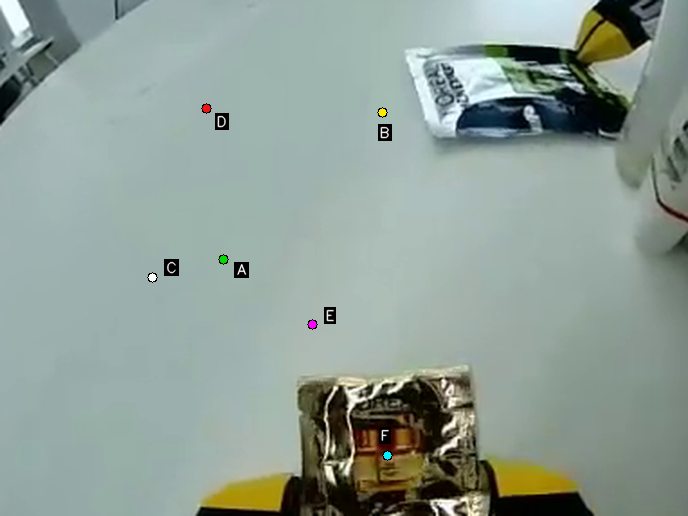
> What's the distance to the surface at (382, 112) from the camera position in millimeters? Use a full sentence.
From the look of it, the surface at (382, 112) is 224 millimeters from the camera.
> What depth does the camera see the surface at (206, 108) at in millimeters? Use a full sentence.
The surface at (206, 108) appears at a camera distance of 270 millimeters.
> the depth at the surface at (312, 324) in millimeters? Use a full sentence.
From the look of it, the surface at (312, 324) is 154 millimeters from the camera.
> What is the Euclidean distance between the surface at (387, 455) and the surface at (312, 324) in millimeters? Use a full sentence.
Taking depth into account, the surface at (387, 455) and the surface at (312, 324) are 64 millimeters apart.
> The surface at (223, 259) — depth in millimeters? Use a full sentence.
In this image, the depth of the surface at (223, 259) is roughly 182 millimeters.
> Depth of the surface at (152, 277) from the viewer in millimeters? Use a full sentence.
In this image, the depth of the surface at (152, 277) is roughly 186 millimeters.
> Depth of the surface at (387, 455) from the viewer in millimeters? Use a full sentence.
Along the camera's viewing axis, the surface at (387, 455) is 109 millimeters out.
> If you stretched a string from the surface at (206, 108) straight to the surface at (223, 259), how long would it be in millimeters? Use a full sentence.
The Euclidean distance from the surface at (206, 108) to the surface at (223, 259) measures 156 millimeters.
